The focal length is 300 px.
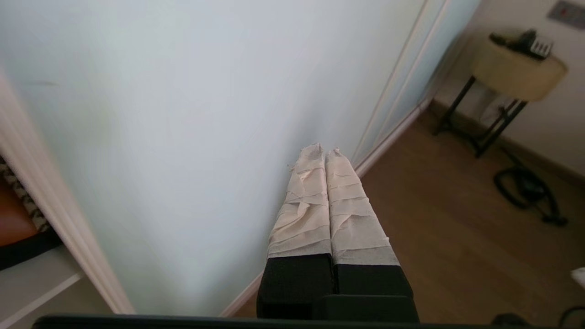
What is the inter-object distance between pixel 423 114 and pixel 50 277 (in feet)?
7.167

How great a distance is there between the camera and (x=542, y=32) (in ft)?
5.243

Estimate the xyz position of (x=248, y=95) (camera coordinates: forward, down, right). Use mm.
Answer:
(395, -98, -57)

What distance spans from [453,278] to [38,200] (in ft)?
4.583

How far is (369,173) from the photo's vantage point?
1584 mm

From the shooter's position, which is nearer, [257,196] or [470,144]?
[257,196]

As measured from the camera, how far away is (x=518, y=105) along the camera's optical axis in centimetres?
172.2

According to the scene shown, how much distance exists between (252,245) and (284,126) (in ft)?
1.140

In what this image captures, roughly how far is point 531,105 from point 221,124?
6.975ft

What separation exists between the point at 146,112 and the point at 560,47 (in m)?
2.148

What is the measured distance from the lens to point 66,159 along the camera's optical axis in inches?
9.59

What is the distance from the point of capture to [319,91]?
21.80 inches

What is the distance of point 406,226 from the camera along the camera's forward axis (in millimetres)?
1379

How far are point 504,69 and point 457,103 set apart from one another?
1.406ft

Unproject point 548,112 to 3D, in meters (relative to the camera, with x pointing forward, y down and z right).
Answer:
(1.756, -0.343, 1.542)

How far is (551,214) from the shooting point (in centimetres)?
160.4

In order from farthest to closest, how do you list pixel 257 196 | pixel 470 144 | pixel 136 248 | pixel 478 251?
pixel 470 144 > pixel 478 251 > pixel 257 196 > pixel 136 248

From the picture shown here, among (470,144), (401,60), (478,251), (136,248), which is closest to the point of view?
(136,248)

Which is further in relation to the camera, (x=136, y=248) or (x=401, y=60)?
(x=401, y=60)

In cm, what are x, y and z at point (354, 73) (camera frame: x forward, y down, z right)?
(65.1, -21.1, 13.9)

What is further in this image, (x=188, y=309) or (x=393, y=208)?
(x=393, y=208)

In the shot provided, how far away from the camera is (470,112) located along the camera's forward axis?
2.014 meters

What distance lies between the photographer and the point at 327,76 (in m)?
0.553
